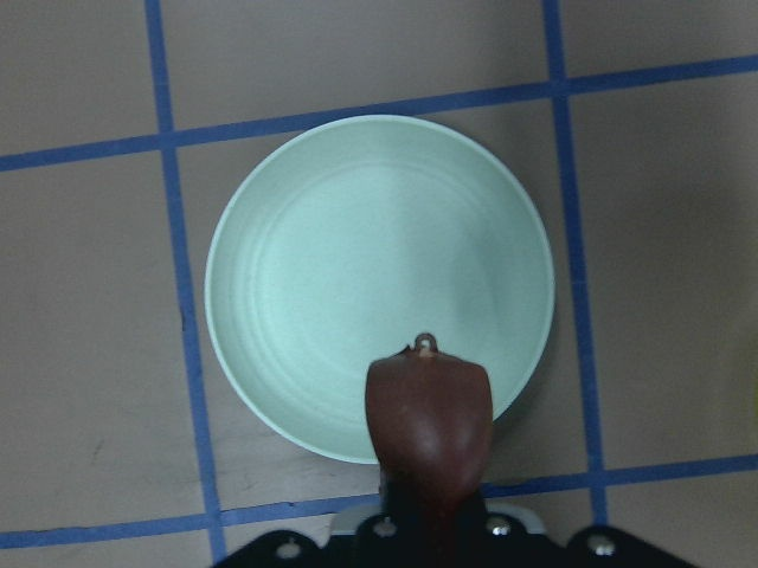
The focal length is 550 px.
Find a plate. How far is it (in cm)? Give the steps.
Position in the image: (380, 231)
Endpoints: (214, 344), (541, 221)
Size in the image = √((541 − 214)² + (344 − 221)²) = 349 px
Physical size ≈ 20.1 cm
Distance = focal length × physical size / size in the image = 550 × 20.1 / 349 = 31.7 cm
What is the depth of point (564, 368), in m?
0.338
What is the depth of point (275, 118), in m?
0.339
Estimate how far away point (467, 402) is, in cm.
15.0
